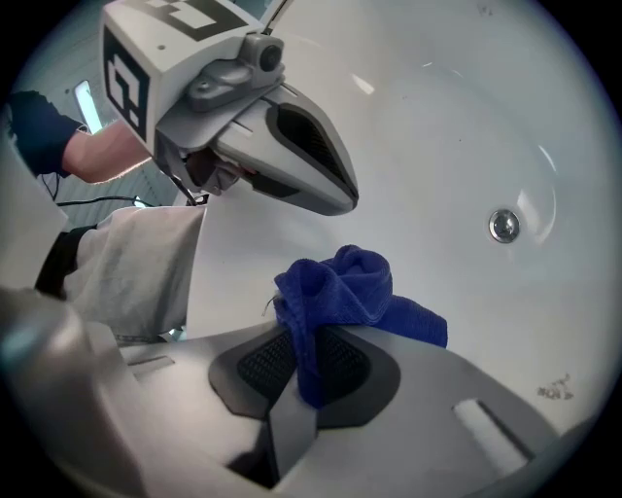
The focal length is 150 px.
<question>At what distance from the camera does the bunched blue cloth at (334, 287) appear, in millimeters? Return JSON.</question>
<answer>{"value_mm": 101}</answer>
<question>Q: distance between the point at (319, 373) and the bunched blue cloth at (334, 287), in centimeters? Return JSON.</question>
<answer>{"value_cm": 6.1}</answer>
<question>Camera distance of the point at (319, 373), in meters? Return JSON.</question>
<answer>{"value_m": 0.082}</answer>
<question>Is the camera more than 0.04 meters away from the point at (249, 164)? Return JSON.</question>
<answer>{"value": true}</answer>
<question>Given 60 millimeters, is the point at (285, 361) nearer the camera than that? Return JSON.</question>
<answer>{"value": false}</answer>
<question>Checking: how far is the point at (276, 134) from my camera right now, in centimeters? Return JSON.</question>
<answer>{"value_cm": 7.4}</answer>
